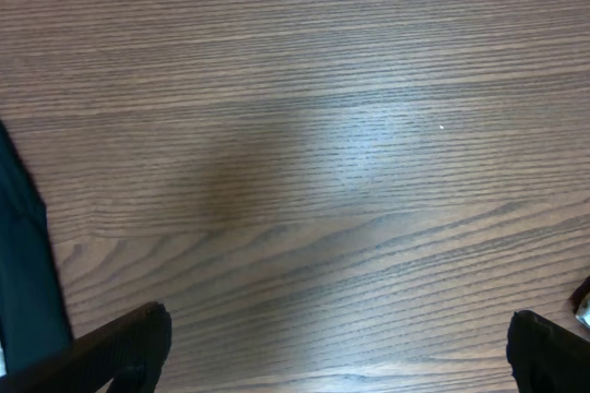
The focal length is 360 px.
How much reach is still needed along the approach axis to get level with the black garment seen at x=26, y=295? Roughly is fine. 0.12 m
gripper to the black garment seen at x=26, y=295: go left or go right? left
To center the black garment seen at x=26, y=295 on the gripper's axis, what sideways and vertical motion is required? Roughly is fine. left: 0.22 m / down: 0.10 m
